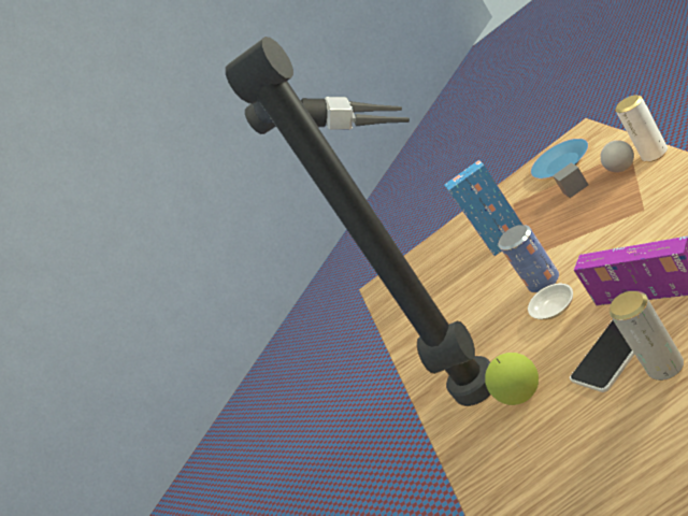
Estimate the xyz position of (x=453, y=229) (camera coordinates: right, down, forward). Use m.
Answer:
(0.272, -0.071, 1.678)

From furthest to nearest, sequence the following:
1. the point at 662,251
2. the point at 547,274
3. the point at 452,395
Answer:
the point at 547,274 → the point at 452,395 → the point at 662,251

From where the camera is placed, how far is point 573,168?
1.43m

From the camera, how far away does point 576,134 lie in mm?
1650

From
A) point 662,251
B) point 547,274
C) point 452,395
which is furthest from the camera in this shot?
point 547,274

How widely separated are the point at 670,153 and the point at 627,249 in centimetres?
40.3

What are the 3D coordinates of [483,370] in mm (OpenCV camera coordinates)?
(237, 191, 1144)

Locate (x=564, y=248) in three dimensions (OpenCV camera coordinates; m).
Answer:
(0.436, -0.018, 1.323)

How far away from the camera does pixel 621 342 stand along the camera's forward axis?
103.2cm

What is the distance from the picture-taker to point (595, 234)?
4.251ft

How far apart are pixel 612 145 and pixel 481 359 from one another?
55.2 cm

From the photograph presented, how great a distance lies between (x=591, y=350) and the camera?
1058 mm

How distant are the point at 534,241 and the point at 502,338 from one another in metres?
0.19

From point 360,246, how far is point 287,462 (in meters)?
1.93

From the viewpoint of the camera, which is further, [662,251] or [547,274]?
[547,274]

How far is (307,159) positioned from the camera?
1019mm

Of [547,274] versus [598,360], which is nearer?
[598,360]

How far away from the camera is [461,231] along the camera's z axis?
1.64 m

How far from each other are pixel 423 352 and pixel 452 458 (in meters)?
0.18

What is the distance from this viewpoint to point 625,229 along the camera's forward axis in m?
1.25

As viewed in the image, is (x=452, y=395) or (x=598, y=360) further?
(x=452, y=395)

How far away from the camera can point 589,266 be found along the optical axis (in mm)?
1090

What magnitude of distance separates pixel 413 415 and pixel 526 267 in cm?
138.9
